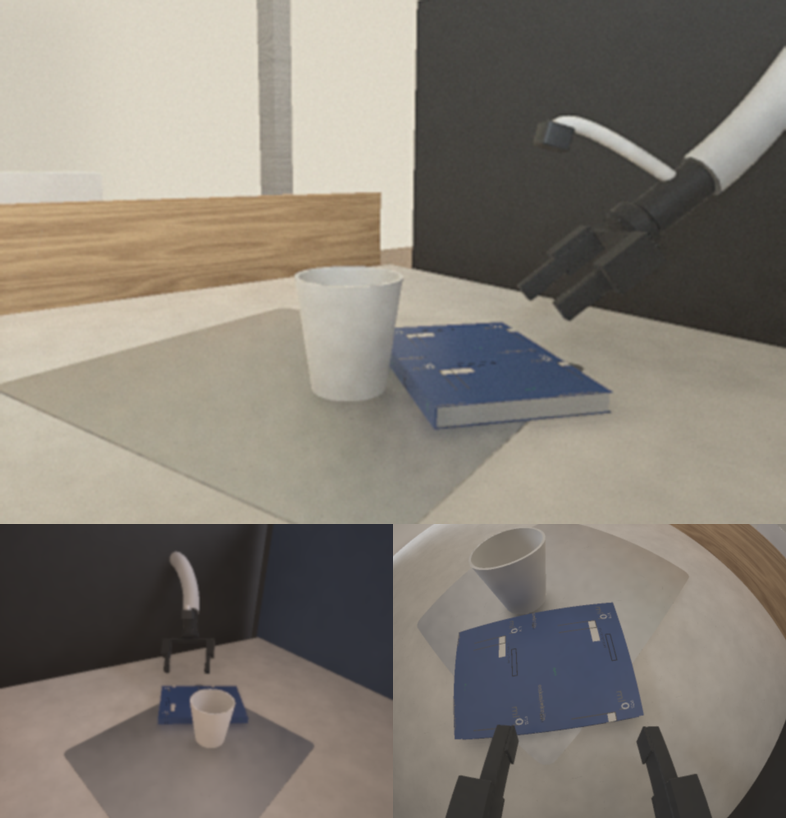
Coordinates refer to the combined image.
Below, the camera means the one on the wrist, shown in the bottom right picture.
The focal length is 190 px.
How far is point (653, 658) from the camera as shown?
231 millimetres

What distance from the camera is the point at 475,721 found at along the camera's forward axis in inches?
6.81

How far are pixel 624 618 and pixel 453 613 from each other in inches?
10.80

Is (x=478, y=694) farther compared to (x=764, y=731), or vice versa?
(x=764, y=731)

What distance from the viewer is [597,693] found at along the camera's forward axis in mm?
192

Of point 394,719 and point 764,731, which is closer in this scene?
point 394,719

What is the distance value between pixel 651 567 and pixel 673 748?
0.294 m

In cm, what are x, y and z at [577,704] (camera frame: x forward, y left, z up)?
(18.7, 1.2, -3.3)

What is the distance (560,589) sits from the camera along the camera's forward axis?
26.1 centimetres

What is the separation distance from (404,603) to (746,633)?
729 mm

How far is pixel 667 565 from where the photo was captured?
30.1cm

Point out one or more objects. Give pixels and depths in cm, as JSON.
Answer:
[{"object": "book", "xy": [544, 673], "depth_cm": 19.6}, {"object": "cup", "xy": [517, 576], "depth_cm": 16.8}]

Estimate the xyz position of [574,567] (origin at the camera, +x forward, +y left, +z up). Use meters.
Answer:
(0.281, 0.020, 0.174)

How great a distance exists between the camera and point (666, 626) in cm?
25.1

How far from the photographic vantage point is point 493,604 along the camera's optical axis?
0.250 meters

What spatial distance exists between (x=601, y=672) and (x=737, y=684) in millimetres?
222

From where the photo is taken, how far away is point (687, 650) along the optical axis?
239 millimetres

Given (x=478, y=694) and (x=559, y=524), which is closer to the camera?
(x=478, y=694)
